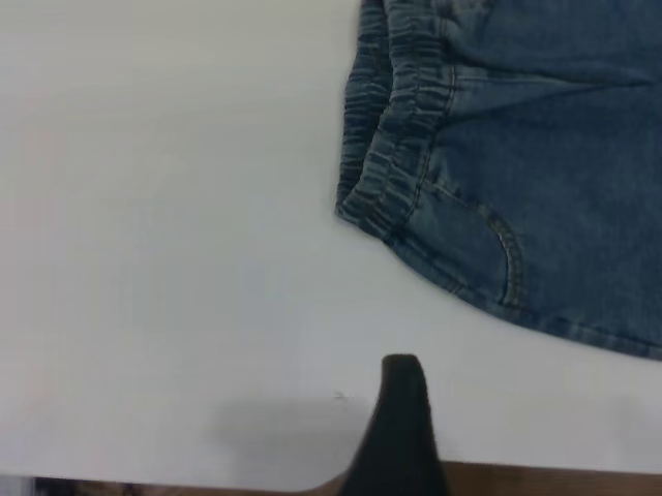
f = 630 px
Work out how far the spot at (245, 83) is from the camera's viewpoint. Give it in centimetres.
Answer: About 46 centimeters.
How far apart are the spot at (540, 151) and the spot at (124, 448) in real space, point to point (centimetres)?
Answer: About 33 centimeters.
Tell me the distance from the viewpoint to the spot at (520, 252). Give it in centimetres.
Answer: About 41 centimeters.
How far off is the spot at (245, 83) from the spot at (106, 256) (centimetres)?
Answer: About 16 centimeters.
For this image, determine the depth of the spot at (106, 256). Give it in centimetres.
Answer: About 44 centimeters.
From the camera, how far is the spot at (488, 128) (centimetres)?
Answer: About 41 centimeters.
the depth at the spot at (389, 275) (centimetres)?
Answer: About 43 centimeters.
